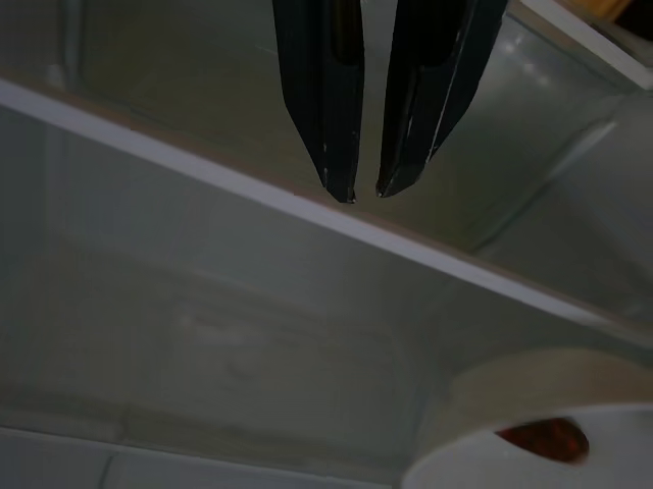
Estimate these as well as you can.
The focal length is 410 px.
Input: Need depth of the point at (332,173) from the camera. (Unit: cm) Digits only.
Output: 8.7
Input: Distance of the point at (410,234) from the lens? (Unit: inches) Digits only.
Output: 5.8
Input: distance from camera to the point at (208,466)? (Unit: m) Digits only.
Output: 0.308
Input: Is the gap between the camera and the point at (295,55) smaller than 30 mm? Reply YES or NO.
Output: NO
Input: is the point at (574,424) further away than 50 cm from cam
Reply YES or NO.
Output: NO
